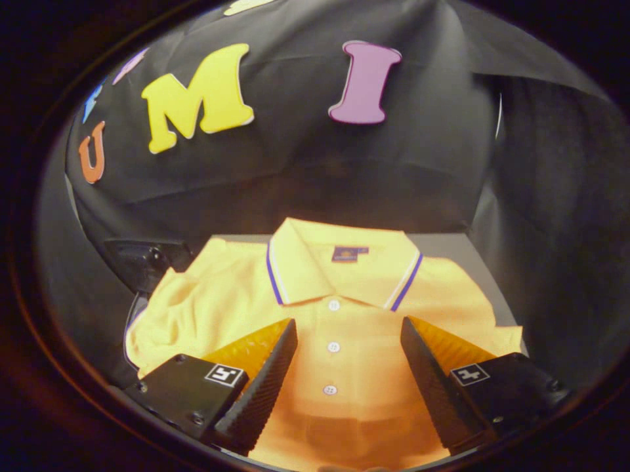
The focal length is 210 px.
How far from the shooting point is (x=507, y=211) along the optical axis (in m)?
0.365

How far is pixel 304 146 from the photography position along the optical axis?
19.80 inches

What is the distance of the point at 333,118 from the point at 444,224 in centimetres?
47.5

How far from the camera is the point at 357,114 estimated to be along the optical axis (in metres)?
0.437

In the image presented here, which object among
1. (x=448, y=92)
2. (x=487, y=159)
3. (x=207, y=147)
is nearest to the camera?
(x=448, y=92)

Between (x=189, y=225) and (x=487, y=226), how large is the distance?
3.160ft

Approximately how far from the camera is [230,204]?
0.618m

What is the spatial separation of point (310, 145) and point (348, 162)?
0.382ft

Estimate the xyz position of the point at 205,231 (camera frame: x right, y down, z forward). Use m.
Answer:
(-0.402, -0.021, 0.691)

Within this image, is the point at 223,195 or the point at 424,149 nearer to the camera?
the point at 424,149

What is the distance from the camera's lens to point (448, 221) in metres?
0.541

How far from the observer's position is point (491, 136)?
0.326 meters

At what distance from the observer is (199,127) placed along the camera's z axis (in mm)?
433

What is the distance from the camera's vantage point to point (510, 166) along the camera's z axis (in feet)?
1.035

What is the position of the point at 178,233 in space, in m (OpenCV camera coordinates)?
(-0.538, -0.014, 0.696)

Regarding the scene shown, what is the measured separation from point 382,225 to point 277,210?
333 millimetres
